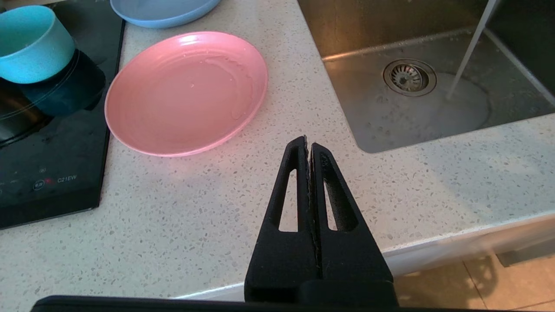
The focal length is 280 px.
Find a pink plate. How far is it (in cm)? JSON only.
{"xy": [187, 92], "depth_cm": 36.5}
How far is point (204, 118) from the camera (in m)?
0.342
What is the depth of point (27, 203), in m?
0.309
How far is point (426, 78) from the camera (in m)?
0.621
